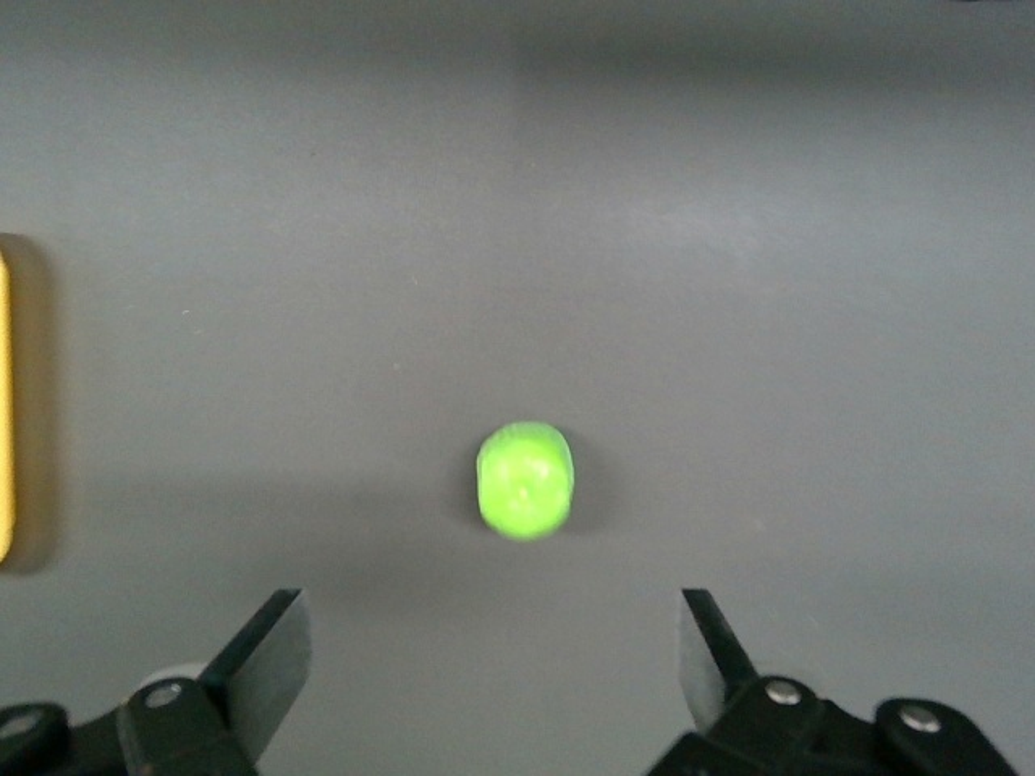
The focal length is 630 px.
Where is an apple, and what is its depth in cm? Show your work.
Pixel: (524, 480)
Endpoints: (477, 480), (574, 480)
Size in pixels = 574 - 477 = 97 px
Real size: about 6.3 cm
Distance = focal length * real size / size in pixels = 630 * 6.3 / 97 = 40.9 cm
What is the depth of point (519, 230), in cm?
45.3
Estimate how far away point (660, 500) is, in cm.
46.8
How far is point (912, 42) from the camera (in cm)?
43.2
